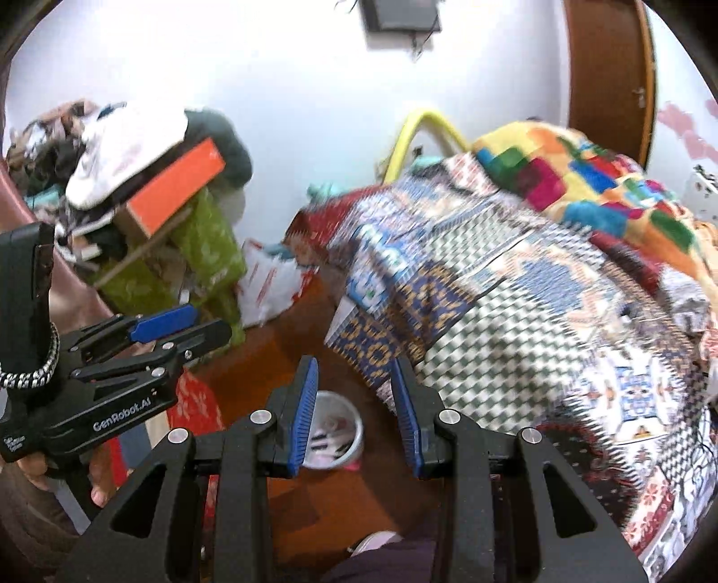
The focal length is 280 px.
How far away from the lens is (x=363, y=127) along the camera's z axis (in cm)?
110.7

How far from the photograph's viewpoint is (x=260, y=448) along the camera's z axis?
0.068 m

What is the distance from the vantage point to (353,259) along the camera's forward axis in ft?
1.628

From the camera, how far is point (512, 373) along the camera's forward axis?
0.318 m

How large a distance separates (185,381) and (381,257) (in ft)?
2.183

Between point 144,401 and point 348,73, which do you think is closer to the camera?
point 144,401

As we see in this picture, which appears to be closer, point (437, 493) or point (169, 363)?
point (169, 363)

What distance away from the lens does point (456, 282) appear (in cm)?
41.4

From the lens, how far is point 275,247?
118.7cm

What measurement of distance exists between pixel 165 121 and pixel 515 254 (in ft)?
2.739

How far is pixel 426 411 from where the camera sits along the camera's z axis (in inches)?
3.22

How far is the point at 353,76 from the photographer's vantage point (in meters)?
0.921

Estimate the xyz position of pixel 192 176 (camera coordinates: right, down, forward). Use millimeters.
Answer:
(-357, -274, 510)

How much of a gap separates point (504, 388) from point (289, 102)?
116.4cm

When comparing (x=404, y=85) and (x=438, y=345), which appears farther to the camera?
(x=404, y=85)

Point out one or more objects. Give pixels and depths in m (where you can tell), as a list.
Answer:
- bin (352, 424)
- white plastic bag (269, 283): 0.991 m

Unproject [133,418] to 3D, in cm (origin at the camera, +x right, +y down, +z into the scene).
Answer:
(-8.8, 5.0, 7.9)

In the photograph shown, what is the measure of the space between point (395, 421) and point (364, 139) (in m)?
1.173
